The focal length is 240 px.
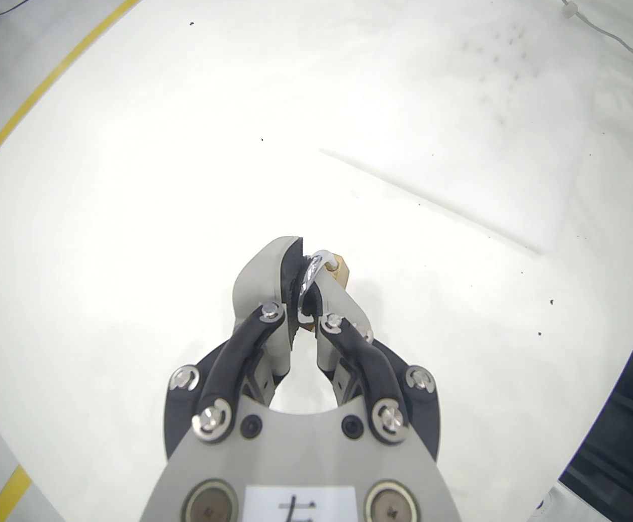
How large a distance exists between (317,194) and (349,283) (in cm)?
7.7

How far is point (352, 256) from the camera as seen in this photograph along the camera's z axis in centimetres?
18.9

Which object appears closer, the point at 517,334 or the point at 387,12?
the point at 517,334

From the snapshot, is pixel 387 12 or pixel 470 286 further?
pixel 387 12

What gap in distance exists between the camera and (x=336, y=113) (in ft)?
0.675

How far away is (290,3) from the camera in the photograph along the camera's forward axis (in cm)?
22.5

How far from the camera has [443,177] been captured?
0.195 m

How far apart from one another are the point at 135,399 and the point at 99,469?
0.068 meters

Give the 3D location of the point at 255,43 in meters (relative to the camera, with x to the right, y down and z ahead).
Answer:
(-0.059, -0.209, 0.219)

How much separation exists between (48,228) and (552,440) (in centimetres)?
46.1

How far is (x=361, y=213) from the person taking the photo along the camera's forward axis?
0.635 feet

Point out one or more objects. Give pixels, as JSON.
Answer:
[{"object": "silver shackle", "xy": [310, 277]}]

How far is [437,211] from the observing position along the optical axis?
0.193 m

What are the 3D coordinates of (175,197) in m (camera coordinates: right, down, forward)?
(-0.121, -0.055, 0.198)

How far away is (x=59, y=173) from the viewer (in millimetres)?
203

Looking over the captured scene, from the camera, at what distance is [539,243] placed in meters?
0.187

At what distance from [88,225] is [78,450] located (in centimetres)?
19.0
